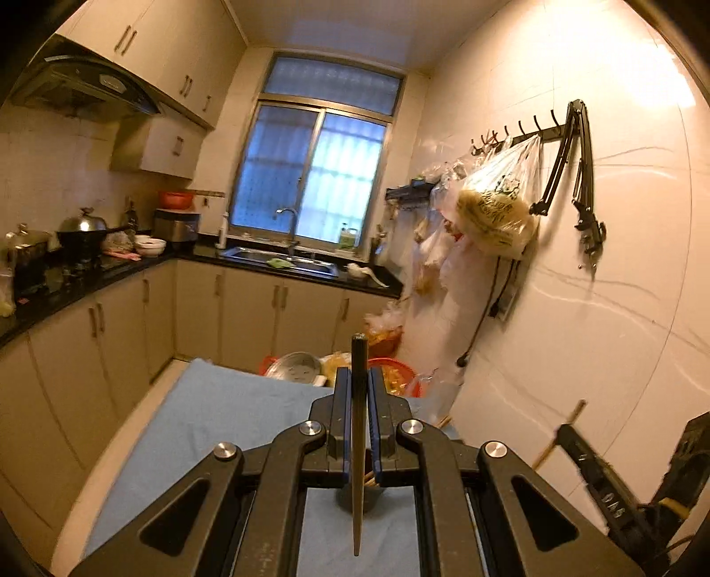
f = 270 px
[request] Where along the depth axis is the blue cloth at <231, 413>, counting from the camera?
(1) 19.7 inches
(2) 11.9 inches
[reply] (1)
[request] Which is at a greater distance from the camera, the spot at pixel <366, 374> or the spot at pixel <506, 394>?
(1) the spot at pixel <506, 394>
(2) the spot at pixel <366, 374>
[reply] (1)
[request] Is the spot at pixel <463, 167> in front of the dark round holder at <373, 499>, as seen from the camera?
(1) Yes
(2) No
[reply] (2)
[request] If you measured straight from the dark round holder at <373, 499> to the blue cloth at <231, 413> with a ruler, what would you get?
(1) 94.0 inches
(2) 13.2 inches
(3) 25.4 inches
(4) 48.9 inches
[reply] (2)
[request] How far is the spot at pixel <210, 355> from where the picture was taken?
(1) 125.2 inches
(2) 242.3 inches
(3) 64.7 inches
(4) 468.6 inches
[reply] (3)
